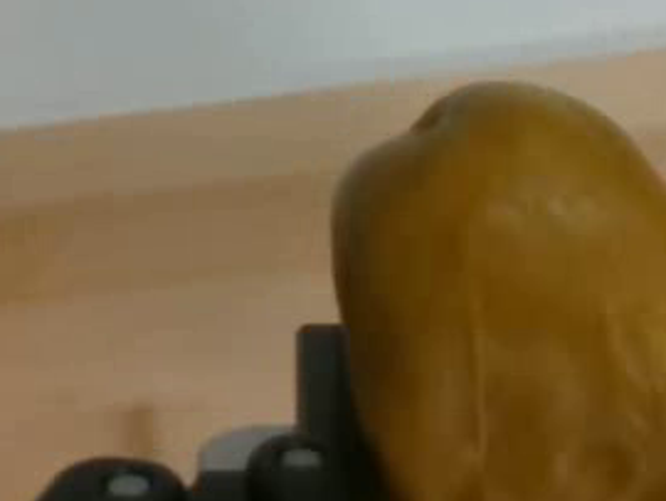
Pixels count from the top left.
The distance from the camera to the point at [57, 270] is 0.337 metres.
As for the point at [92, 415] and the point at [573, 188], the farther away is the point at [92, 415].
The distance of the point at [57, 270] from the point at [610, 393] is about 0.216 metres.
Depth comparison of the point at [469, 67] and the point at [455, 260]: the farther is the point at [469, 67].
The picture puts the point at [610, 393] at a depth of 0.140 metres.
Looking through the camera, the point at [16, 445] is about 0.329 metres away.
